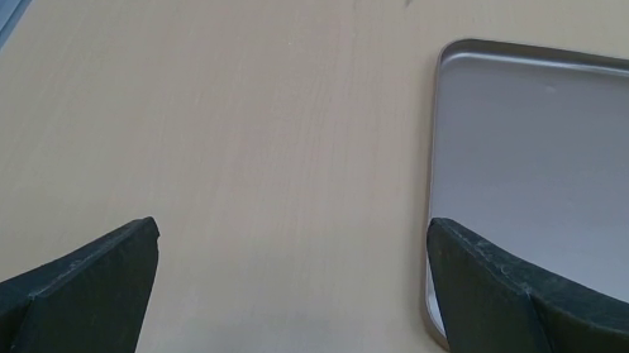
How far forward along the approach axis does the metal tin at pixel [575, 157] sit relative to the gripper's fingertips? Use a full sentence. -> In the gripper's forward direction, the gap from the tips to the metal tin measures 0.091 m.
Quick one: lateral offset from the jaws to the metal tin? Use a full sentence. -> Seen from the wrist camera, the metal tin is offset from the fingertips by 0.147 m right.
